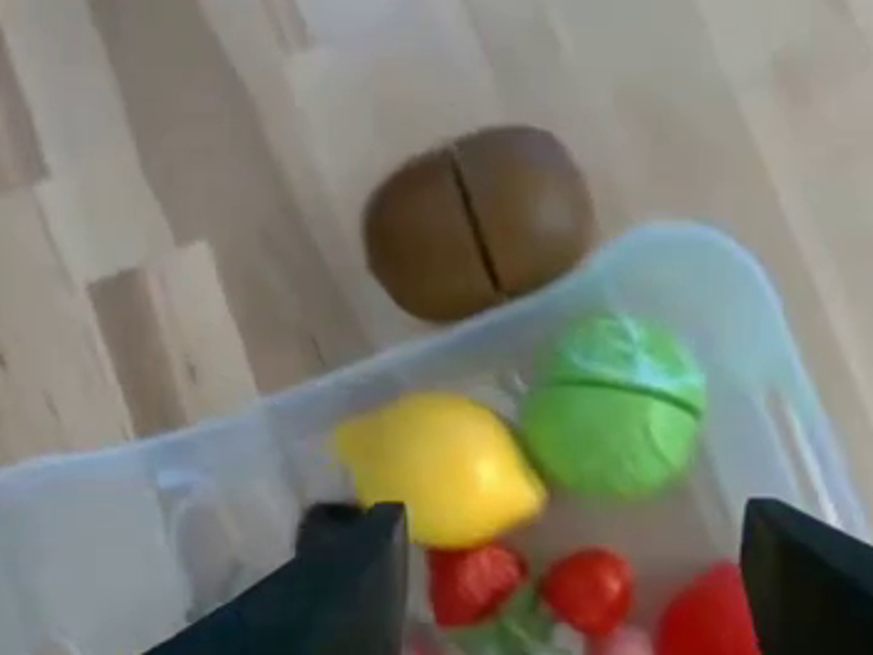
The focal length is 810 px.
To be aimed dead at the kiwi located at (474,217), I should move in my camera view up.
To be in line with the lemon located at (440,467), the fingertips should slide 3 cm left.
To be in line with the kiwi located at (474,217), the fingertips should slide 2 cm left.
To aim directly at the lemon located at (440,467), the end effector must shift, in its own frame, down.
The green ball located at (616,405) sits 10 cm from the gripper's fingertips.
